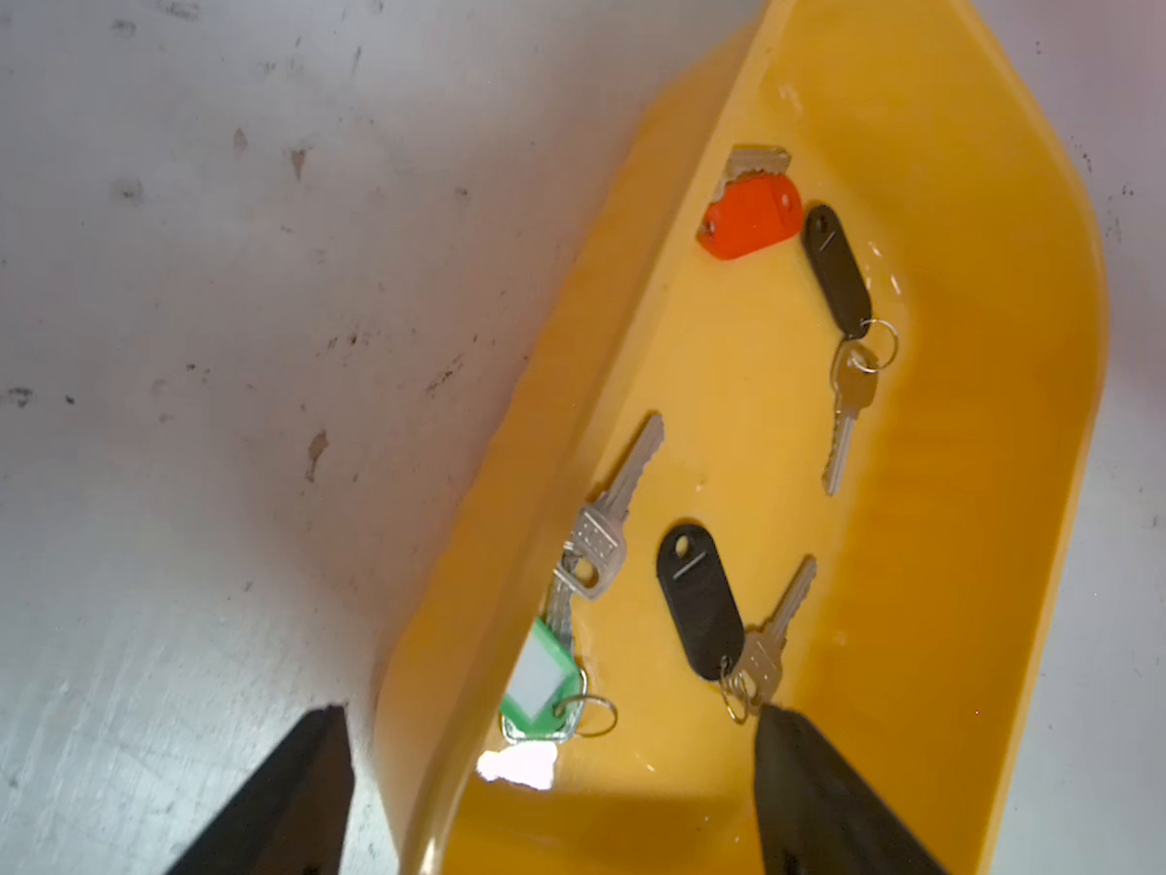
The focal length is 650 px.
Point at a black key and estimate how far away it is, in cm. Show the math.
Pixel: (827, 248)
Opposite edges: (810, 208), (863, 335)
Apparent span = √((863 − 810)² + (335 − 208)²) = 138 px
Real span ≈ 4.9 cm
Depth = focal length × real span ÷ apparent span = 650 × 4.9 ÷ 138 = 23.1 cm
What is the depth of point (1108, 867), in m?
0.348
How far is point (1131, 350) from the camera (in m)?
0.360
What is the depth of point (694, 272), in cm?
20.3
